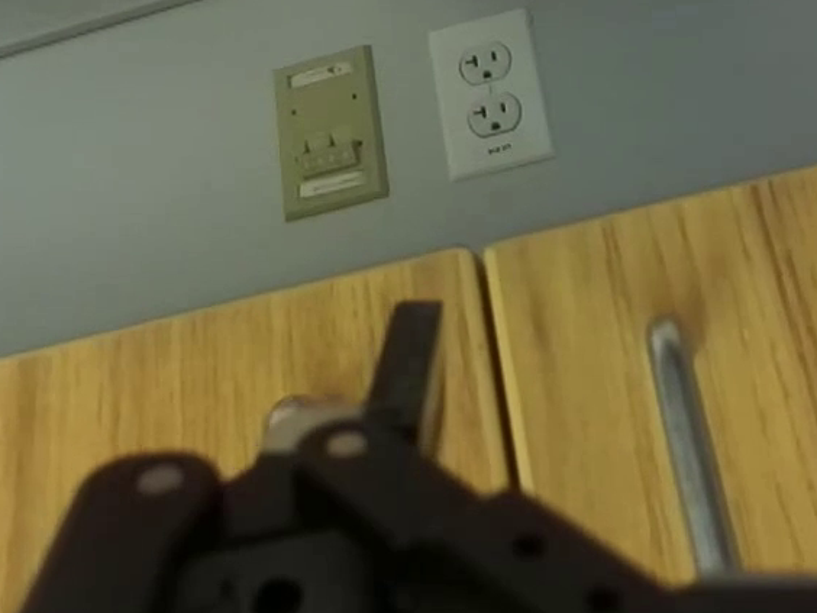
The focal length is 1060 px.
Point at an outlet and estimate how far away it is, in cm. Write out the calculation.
Pixel: (484, 60)
Opposite edges: (438, 103), (539, 85)
Apparent size = √((539 - 438)² + (103 - 85)²) = 103 px
Real size ≈ 6.6 cm
Distance = focal length · real size / apparent size = 1060 · 6.6 / 103 = 67.9 cm
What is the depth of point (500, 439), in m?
0.231
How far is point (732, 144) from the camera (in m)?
0.626
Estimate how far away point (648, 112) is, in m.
0.645
